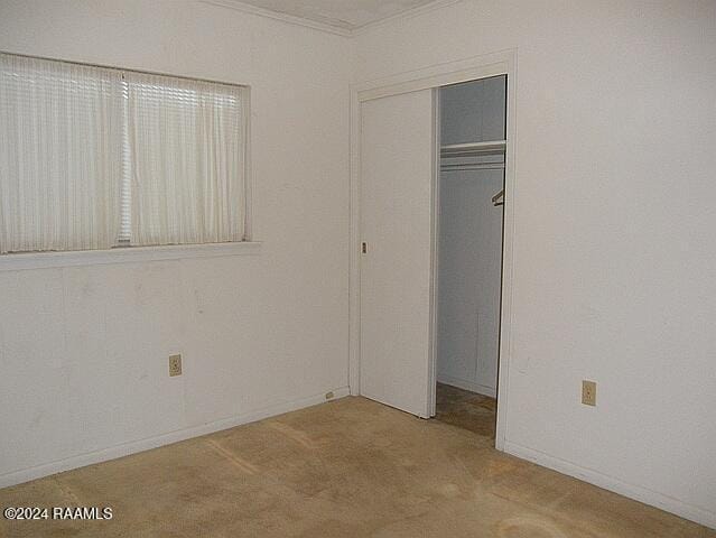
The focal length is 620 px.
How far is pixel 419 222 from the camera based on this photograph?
370 cm

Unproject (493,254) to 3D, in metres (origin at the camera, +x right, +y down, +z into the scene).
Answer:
(0.90, -0.09, 4.15)

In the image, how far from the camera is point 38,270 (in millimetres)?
2879

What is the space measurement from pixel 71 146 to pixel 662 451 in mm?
3005

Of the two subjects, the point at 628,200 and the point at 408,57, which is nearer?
the point at 628,200

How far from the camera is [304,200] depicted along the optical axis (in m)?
3.87

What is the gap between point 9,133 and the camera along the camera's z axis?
2776 mm

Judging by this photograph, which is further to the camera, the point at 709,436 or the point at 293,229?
the point at 293,229

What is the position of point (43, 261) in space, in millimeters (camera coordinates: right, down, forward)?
(-1455, -34, 2881)

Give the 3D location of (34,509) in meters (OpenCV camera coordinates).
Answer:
(-1.38, 1.03, 2.66)

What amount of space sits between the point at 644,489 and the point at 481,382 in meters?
1.62

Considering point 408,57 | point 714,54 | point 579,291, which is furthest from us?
point 408,57

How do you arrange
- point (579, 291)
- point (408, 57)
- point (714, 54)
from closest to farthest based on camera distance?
point (714, 54)
point (579, 291)
point (408, 57)

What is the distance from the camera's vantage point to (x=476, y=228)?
423 cm

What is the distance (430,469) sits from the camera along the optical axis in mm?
3069

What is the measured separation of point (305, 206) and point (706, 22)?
2291 millimetres

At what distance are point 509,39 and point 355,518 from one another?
93.7 inches

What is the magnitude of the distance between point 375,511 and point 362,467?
44cm

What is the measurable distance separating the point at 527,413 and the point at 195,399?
179 cm

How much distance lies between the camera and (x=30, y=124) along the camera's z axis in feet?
9.29

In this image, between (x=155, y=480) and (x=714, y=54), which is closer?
(x=714, y=54)

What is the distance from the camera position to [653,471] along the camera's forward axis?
2706 mm

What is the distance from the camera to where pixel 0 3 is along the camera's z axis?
269 centimetres
